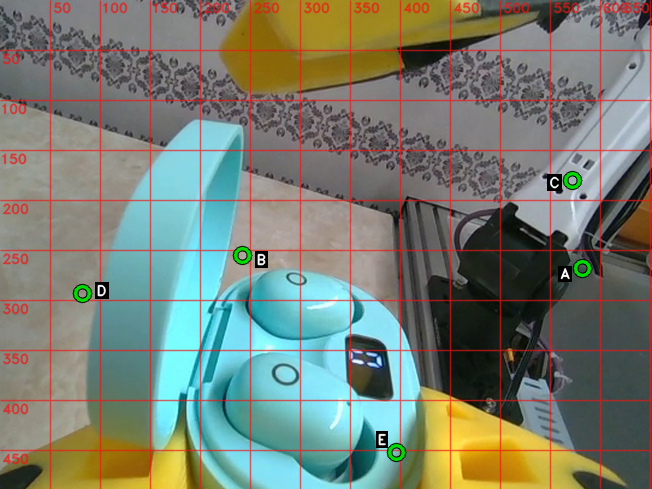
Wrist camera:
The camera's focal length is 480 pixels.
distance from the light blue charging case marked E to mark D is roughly 0.407 metres
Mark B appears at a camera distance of 0.521 metres.
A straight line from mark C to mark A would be 0.396 metres long.
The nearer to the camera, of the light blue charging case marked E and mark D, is the light blue charging case marked E.
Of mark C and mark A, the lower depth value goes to mark C.
